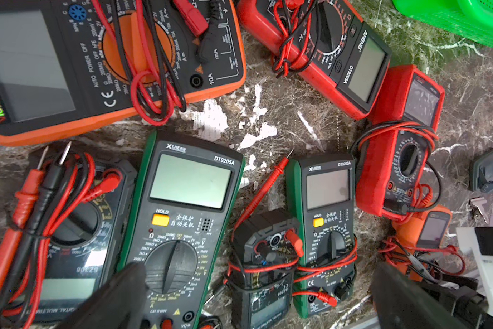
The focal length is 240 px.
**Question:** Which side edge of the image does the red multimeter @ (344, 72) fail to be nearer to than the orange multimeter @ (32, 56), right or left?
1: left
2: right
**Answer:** 1

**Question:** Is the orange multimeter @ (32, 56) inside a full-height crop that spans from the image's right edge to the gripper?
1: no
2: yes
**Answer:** 1

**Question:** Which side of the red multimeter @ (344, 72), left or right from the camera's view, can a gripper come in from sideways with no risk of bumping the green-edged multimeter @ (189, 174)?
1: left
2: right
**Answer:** 2

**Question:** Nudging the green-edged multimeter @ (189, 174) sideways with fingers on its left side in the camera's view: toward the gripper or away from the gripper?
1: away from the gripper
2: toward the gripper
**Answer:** 2

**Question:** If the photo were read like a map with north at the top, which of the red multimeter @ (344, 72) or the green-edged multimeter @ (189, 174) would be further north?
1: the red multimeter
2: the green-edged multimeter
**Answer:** 1

